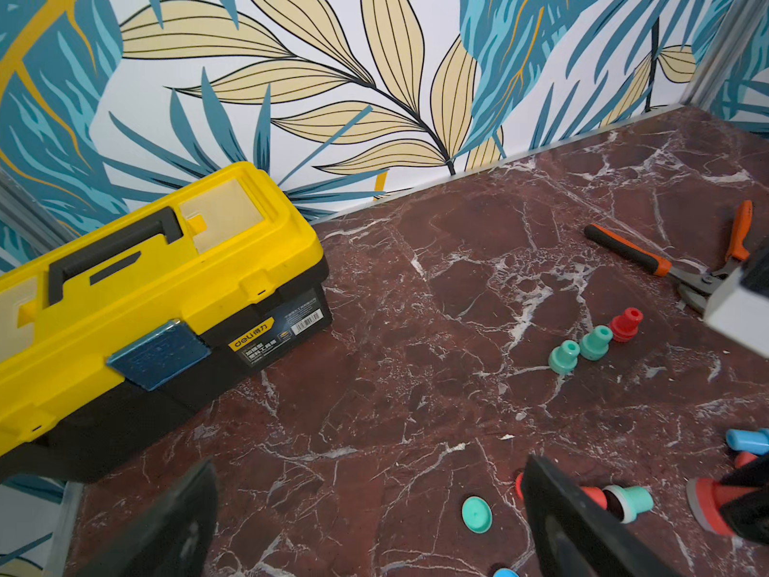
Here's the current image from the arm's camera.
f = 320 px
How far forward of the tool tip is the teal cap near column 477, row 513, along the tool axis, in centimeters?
The teal cap near column 477, row 513: 11.9 centimeters.
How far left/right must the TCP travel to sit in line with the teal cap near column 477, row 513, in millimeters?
100 millimeters right or so.
